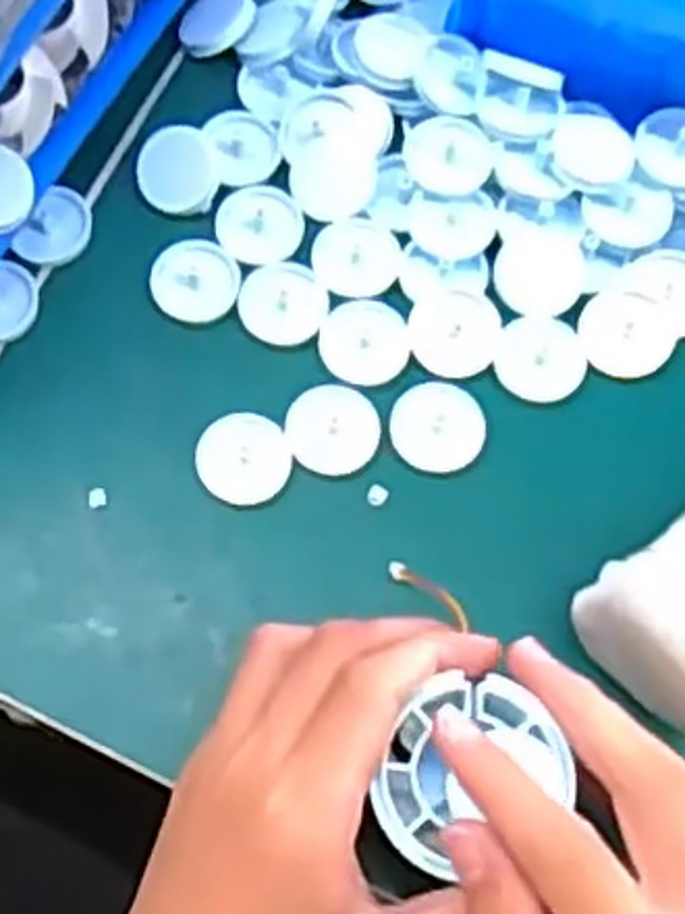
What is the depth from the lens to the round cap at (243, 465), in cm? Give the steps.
Edges: (194, 460), (293, 460)
Physical size across the view ≈ 3.4 cm
Size in pixels = 293 - 194 = 99 px
Focal length ≈ 1230 px
Depth = focal length × physical size / size in pixels = 1230 × 3.4 / 99 = 42.2 cm
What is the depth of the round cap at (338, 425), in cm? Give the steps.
Edges: (284, 430), (381, 430)
Physical size across the view ≈ 3.3 cm
Size in pixels = 381 - 284 = 97 px
Depth = focal length × physical size / size in pixels = 1230 × 3.3 / 97 = 41.8 cm
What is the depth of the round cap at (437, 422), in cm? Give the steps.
Edges: (388, 428), (487, 428)
Physical size across the view ≈ 3.4 cm
Size in pixels = 487 - 388 = 99 px
Depth = focal length × physical size / size in pixels = 1230 × 3.4 / 99 = 42.2 cm
